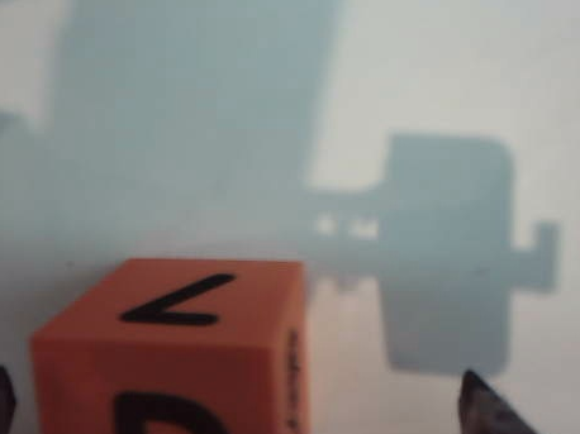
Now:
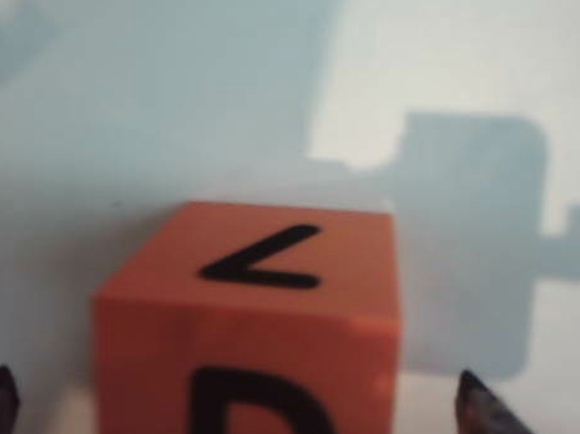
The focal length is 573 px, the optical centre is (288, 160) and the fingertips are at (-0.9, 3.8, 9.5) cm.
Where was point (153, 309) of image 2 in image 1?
[79, 346]
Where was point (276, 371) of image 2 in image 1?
[180, 394]
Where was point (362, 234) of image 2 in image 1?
[266, 279]
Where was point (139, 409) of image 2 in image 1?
[73, 430]
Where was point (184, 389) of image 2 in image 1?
[108, 411]
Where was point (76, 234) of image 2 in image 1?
[36, 290]
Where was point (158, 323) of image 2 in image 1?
[84, 357]
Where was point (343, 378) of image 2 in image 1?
[234, 398]
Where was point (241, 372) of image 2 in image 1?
[152, 395]
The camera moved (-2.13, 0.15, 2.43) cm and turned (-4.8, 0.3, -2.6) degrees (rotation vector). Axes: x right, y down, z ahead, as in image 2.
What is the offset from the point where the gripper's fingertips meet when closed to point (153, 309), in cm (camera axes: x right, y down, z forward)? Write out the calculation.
Match in image 1: (79, 346)
Lens distortion: small
Without the rotation = (79, 346) rotated by (4.8, -0.3, 2.6) degrees = (73, 285)
Disparity in x = 73 − 153 = -80 px
Pixels from centre = 73 − 288 = -215 px
Depth = (focal length × move right − pixels from centre × move ahead) / disparity = (573 × (-2.13) − (-215) × 2.43) / (-80) = (-1220.49 − (-522.45)) / (-80) = -698.04 / (-80) = 8.7 cm
Right of the camera = (x − centre x) × depth / focal length = (153 − 288) × 8.7 / 573 = -2.0 cm
Down from the camera = (y − centre y) × depth / focal length = (309 − 160) × 8.7 / 573 = 2.3 cm
From the fingertips = (right, down, depth) − fingertips = (-2.0, 2.3, 8.7) − (-0.9, 3.8, 9.5) = (-1.1, -1.5, -0.8) cm
Would the fingertips close on that exact spot? maybe
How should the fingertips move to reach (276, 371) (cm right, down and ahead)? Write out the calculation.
Match in image 1: (180, 394)
Lens distortion: small
Without the rotation = (180, 394) rotated by (4.8, -0.3, 2.6) degrees = (171, 335)
Disparity in x = 171 − 276 = -105 px
Pixels from centre = 171 − 288 = -117 px
Depth = (focal length × move right − pixels from centre × move ahead) / disparity = (573 × (-2.13) − (-117) × 2.43) / (-105) = (-1220.49 − (-284.31)) / (-105) = -936.18 / (-105) = 8.9 cm
Right of the camera = (x − centre x) × depth / focal length = (276 − 288) × 8.9 / 573 = -0.2 cm
Down from the camera = (y − centre y) × depth / focal length = (371 − 160) × 8.9 / 573 = 3.3 cm
From the fingertips = (right, down, depth) − fingertips = (-0.2, 3.3, 8.9) − (-0.9, 3.8, 9.5) = (0.7, -0.5, -0.6) cm
Would the fingertips close on that exact spot? yes
